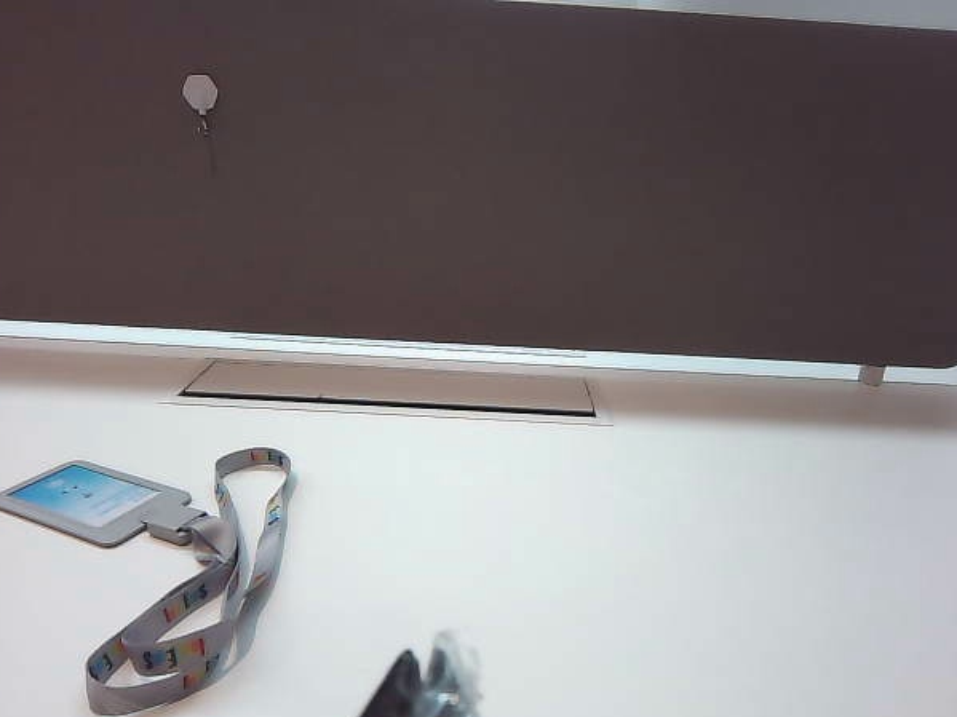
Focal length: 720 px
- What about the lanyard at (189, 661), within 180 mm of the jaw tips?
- No.
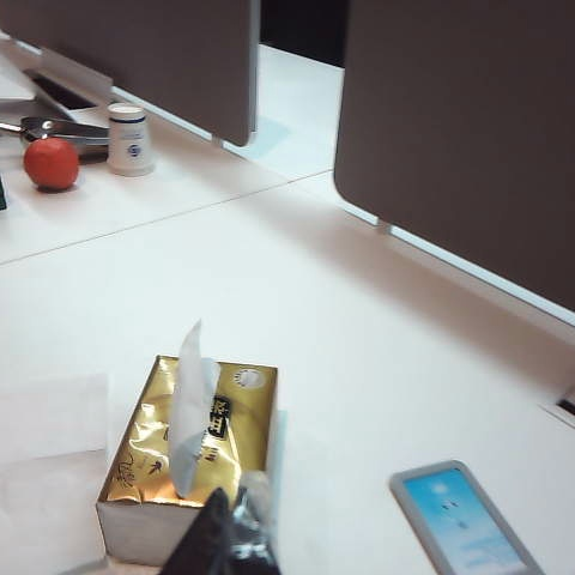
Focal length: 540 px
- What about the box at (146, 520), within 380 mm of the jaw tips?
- Yes.
